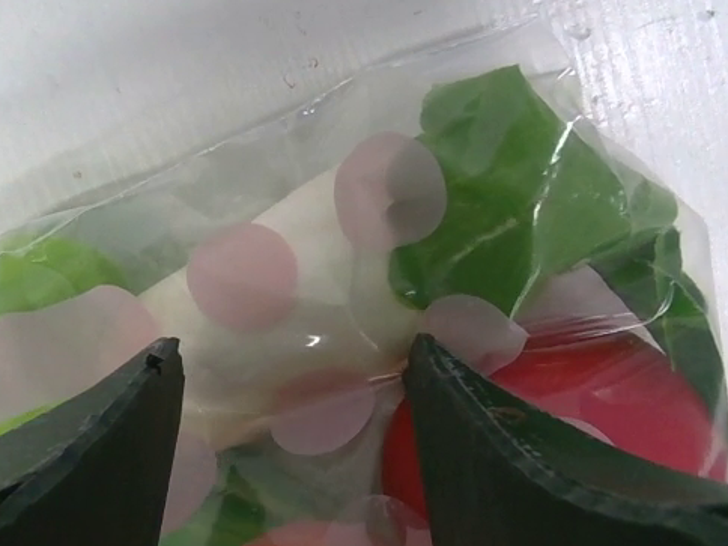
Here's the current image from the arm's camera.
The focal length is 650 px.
the fake food located at (506, 208) depth value: 14.4 cm.
the spot at pixel (525, 483) depth (from camera): 7.5 cm.
less depth (the spot at pixel (239, 513) vs the spot at pixel (433, 480)): The spot at pixel (433, 480).
